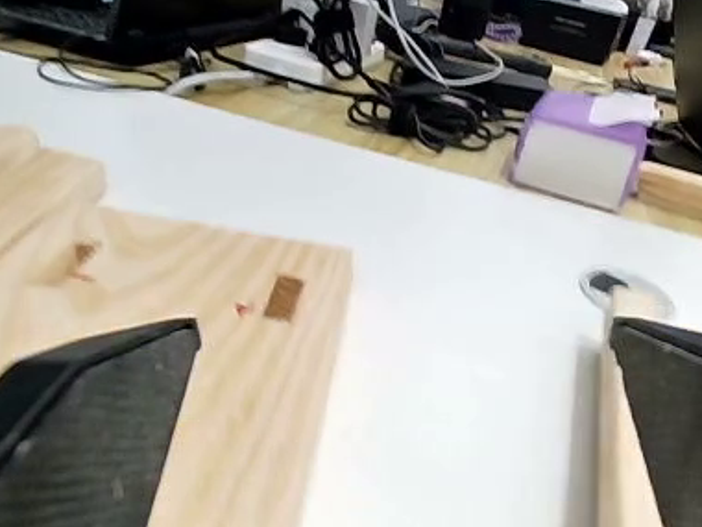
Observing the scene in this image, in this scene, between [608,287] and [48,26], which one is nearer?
[608,287]

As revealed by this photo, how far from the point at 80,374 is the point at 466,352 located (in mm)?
207

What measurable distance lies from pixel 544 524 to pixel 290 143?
0.34 meters

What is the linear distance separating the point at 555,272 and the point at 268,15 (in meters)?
0.65

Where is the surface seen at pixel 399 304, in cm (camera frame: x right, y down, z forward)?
(2.5, 2.1, 28.5)

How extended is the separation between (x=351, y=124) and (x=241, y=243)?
1.031 ft

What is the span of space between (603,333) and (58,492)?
0.28 metres

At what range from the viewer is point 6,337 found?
19.9cm

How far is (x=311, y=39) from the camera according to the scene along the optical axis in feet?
2.19

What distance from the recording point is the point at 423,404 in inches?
8.90

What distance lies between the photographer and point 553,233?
38.5 cm

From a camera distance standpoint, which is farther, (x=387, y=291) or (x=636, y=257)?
(x=636, y=257)

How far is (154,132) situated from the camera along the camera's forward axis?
1.408 ft

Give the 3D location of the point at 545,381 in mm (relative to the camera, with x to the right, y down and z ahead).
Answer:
(90, 54, 248)

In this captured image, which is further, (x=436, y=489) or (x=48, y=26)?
(x=48, y=26)

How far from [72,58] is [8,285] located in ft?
1.39

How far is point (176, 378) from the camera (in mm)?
98

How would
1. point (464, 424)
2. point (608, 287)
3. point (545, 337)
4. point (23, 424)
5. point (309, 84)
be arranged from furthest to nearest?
point (309, 84)
point (608, 287)
point (545, 337)
point (464, 424)
point (23, 424)

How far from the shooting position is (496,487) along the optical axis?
0.640 feet

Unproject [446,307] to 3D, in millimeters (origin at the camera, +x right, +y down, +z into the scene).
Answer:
(50, 23, 287)

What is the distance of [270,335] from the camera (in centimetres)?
21.4

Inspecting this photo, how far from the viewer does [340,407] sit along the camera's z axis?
8.63 inches

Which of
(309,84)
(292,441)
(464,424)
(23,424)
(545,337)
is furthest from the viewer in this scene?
(309,84)
